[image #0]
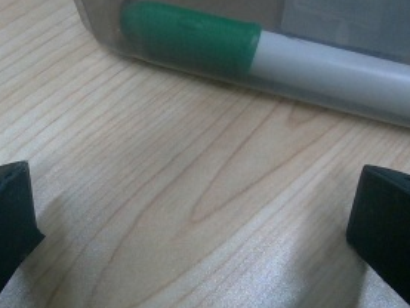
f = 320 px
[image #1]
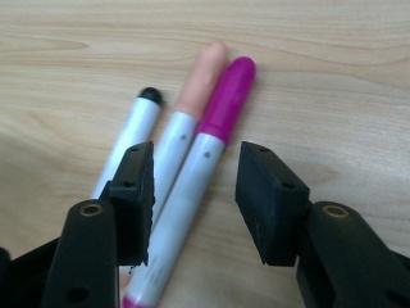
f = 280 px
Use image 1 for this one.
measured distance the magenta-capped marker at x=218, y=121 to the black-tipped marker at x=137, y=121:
43 millimeters.
